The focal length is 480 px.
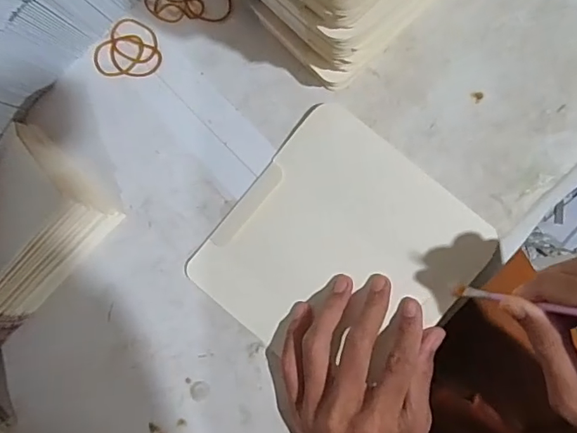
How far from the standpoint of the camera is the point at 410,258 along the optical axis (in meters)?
0.346

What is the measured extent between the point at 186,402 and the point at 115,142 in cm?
20.3

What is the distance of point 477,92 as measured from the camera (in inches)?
13.47

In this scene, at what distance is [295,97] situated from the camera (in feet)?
1.170

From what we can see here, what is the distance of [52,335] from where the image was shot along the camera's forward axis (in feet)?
1.247

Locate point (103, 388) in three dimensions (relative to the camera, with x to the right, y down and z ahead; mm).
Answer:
(-141, 132, 379)

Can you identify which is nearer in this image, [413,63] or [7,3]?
[7,3]

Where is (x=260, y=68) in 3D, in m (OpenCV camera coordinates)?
(-0.021, -0.113, 0.362)

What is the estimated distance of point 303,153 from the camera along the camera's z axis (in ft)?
1.163

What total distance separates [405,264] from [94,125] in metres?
0.259

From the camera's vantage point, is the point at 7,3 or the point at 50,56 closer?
the point at 7,3

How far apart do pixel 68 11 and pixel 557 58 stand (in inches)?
13.57

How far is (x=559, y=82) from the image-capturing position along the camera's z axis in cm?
33.1

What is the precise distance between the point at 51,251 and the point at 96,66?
0.148 meters

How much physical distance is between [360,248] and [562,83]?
182mm

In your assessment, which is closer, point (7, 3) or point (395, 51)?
point (7, 3)

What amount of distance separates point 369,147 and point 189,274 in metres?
0.163

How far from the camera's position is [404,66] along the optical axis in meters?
0.348

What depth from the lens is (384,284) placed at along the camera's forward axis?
0.340 meters

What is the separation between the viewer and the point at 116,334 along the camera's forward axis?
0.376 meters

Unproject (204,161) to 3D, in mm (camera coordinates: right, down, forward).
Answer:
(-63, -41, 363)
